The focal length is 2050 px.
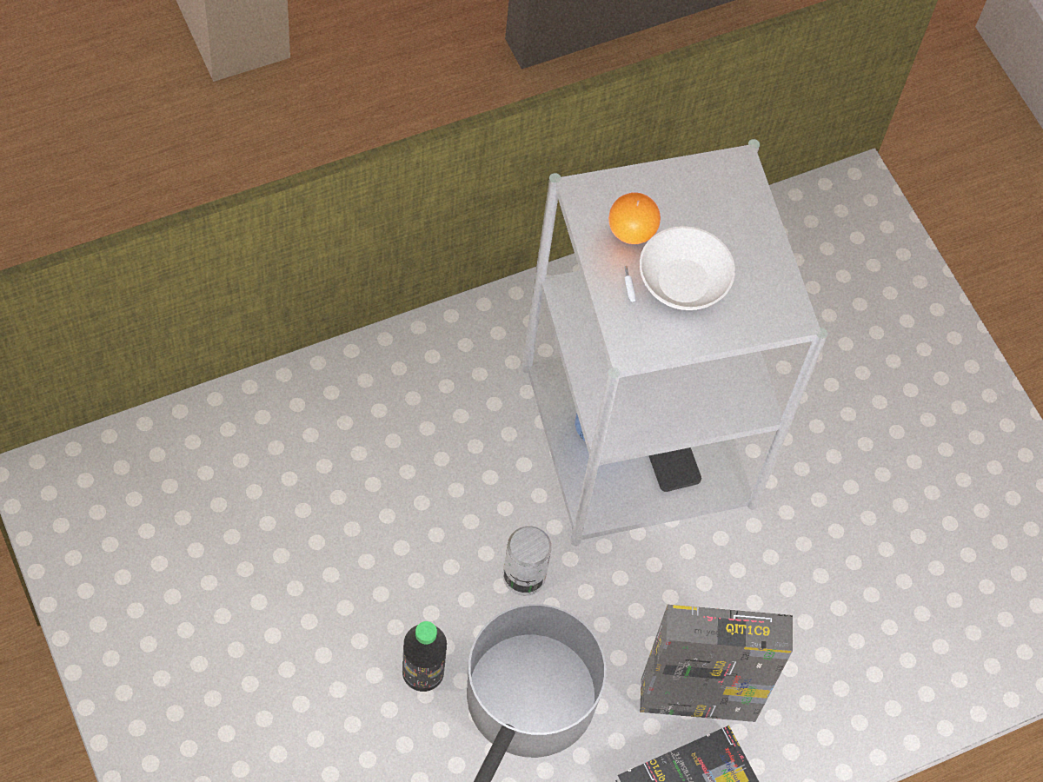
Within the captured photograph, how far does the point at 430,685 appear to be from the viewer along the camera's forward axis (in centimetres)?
304.0

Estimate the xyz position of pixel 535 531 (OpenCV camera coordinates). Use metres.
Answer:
(0.021, 0.209, 3.057)

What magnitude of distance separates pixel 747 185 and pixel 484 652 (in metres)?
0.806

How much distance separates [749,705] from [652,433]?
1.407 ft

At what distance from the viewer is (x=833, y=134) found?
11.357 ft

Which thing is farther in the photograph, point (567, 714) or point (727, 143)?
point (727, 143)

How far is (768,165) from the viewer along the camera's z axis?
136.15 inches

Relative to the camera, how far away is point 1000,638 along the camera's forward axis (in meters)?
3.160

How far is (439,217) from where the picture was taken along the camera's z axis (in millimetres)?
3141

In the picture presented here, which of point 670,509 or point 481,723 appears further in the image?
point 670,509

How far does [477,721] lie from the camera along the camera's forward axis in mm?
3010

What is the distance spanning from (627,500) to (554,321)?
1.120 feet

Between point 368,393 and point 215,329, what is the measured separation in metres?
0.279

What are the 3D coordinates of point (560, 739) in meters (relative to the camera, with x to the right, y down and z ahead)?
(0.056, 0.503, 2.964)

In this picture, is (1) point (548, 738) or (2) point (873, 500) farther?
(2) point (873, 500)

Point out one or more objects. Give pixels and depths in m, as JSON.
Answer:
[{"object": "plug", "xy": [629, 285], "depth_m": 2.751}, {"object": "can", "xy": [527, 560], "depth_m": 3.033}]

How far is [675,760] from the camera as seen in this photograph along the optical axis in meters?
3.005

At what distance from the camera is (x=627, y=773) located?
9.813 ft
